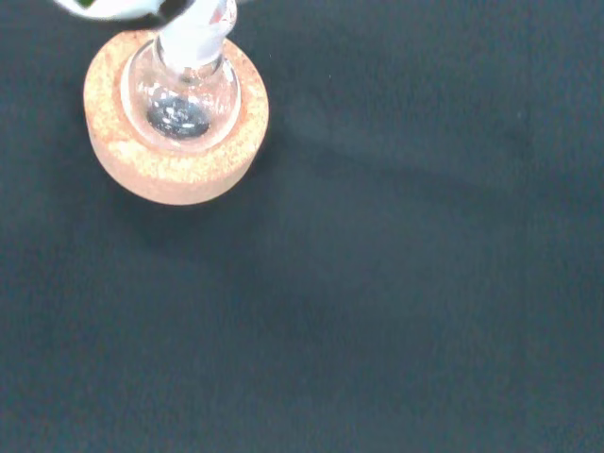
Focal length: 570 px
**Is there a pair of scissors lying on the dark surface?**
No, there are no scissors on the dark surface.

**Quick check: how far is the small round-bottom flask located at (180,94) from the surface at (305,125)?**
I'd say 82 millimetres.

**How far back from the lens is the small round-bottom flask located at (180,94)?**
The depth is 234 millimetres.

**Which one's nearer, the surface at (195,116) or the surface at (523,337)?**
The surface at (195,116), I think.

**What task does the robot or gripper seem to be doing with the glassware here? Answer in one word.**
Grasping

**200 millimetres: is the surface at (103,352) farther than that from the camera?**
yes

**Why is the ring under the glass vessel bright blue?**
The ring isn't blue; it is a light tan or orange-brown colour.

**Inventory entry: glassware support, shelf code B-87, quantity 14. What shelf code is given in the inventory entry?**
Shelf code B-87

